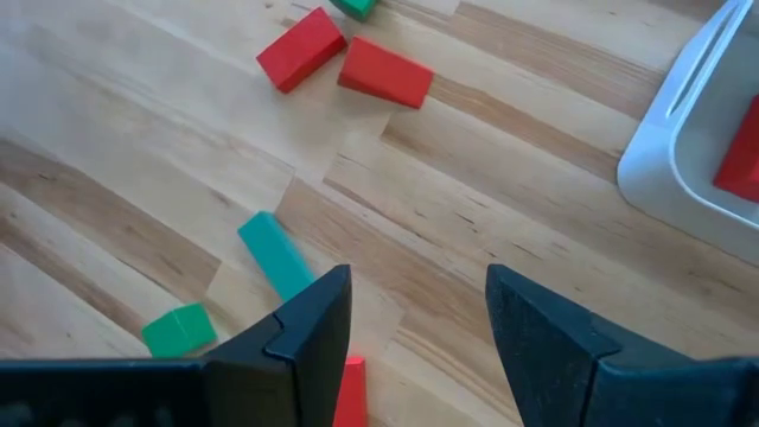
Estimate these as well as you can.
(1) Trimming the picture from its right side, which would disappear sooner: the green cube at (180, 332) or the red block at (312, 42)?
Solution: the red block
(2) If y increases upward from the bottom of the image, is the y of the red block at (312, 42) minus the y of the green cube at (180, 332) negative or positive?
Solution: positive
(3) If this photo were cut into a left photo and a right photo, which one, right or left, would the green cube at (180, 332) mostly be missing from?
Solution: right
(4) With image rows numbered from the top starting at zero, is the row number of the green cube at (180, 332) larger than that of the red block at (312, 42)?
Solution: yes
